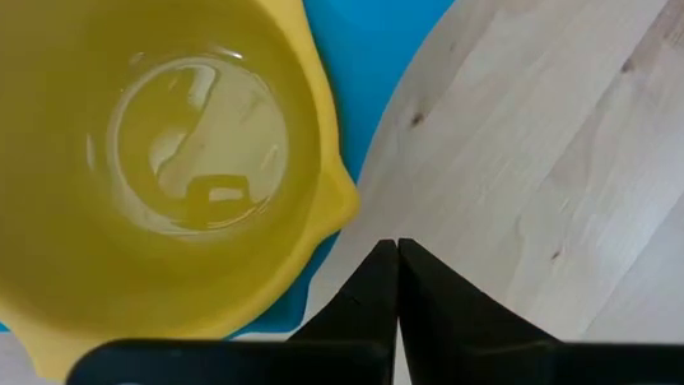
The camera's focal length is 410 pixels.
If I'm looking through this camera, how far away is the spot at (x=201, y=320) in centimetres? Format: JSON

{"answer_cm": 8.5}

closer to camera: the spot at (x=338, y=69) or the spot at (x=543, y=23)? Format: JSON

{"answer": "spot at (x=338, y=69)"}

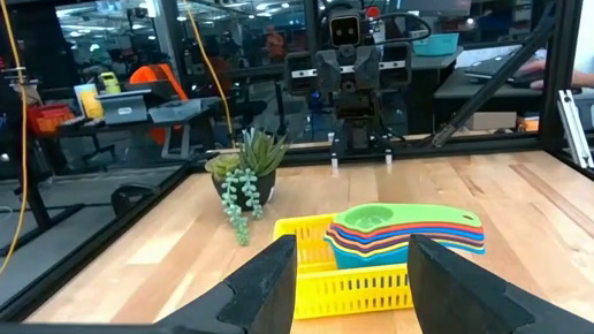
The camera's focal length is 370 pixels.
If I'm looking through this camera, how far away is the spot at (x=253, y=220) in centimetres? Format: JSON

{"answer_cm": 57.0}

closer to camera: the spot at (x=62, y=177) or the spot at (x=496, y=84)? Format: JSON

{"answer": "spot at (x=496, y=84)"}

